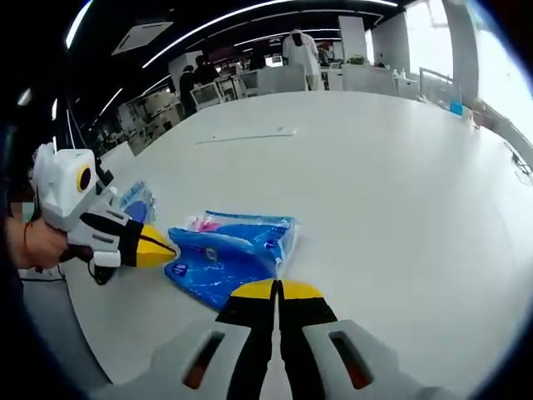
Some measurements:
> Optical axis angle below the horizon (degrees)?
42
